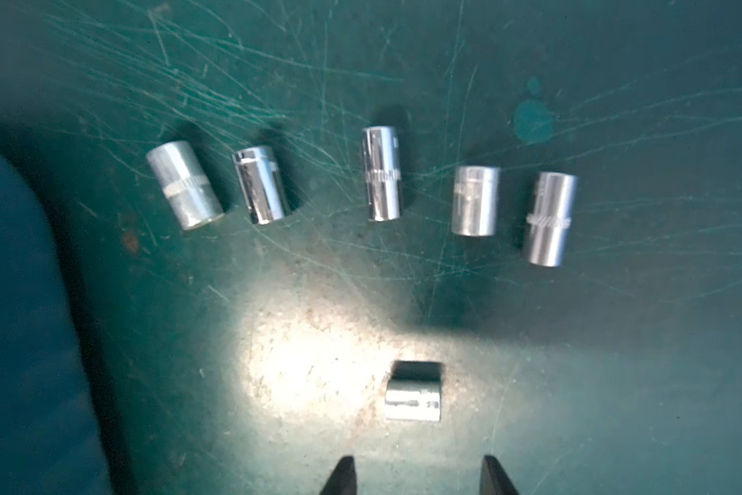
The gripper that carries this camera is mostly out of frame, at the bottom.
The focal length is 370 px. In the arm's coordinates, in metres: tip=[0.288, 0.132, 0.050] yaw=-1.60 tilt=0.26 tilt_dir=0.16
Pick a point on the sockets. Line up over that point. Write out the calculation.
Sockets: at (383, 172)
Going straight down, the gripper lands at: (413, 424)
Gap right in the image ≈ -0.009 m
Gap up in the image ≈ 0.077 m
Image right, in the arm's axes = (cos(yaw), sin(yaw)) = (cos(-1.60), sin(-1.60)) = (-0.029, -1.000)
Image up, in the arm's axes = (-sin(yaw), cos(yaw)) = (1.000, -0.029)
Move = gap right * image right + gap up * image up = -0.009 * (-0.029, -1.000) + 0.077 * (1.000, -0.029) = (0.077, 0.007) m
Goal = tip + move = (0.288, 0.132) + (0.077, 0.007) = (0.365, 0.139) m
Distance to move = sqrt(0.077^2 + 0.007^2) = 0.077 m
Lined up before the move (within 0.02 m)? 0.077 >= 0.02, so no
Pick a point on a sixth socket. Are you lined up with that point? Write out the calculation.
Sixth socket: at (412, 399)
Going straight down, the gripper lands at: (413, 424)
Gap right in the image ≈ 0.000 m
Gap up in the image ≈ 0.008 m
Image right, in the arm's axes = (cos(yaw), sin(yaw)) = (cos(-1.60), sin(-1.60)) = (-0.029, -1.000)
Image up, in the arm's axes = (-sin(yaw), cos(yaw)) = (1.000, -0.029)
Move = gap right * image right + gap up * image up = 0.000 * (-0.029, -1.000) + 0.008 * (1.000, -0.029) = (0.008, 0.000) m
Goal = tip + move = (0.288, 0.132) + (0.008, 0.000) = (0.296, 0.132) m
Distance to move = sqrt(0.008^2 + 0.000^2) = 0.008 m
Lined up (within 0.02 m)? 0.008 < 0.02, so yes
